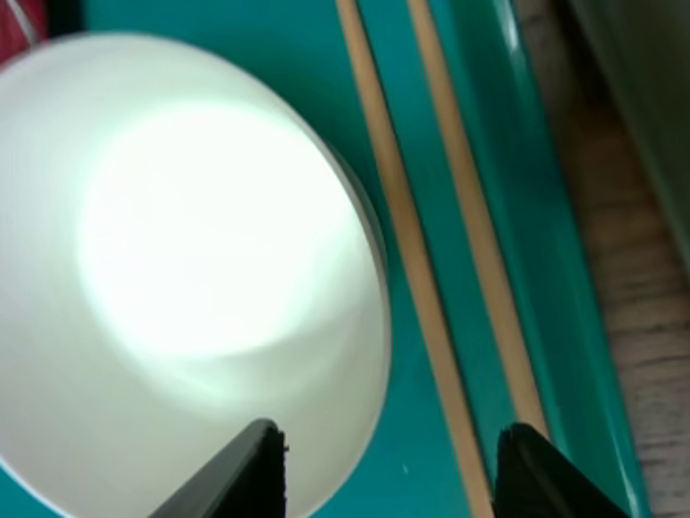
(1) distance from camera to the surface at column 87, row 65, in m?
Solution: 0.133
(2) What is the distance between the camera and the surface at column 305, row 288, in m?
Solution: 0.173
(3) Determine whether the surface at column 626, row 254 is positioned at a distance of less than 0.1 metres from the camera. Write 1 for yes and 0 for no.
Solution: 0
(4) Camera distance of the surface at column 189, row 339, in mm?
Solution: 187
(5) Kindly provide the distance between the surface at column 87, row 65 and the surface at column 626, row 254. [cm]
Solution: 13.5
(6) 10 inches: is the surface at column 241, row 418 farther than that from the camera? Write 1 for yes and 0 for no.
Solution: 0
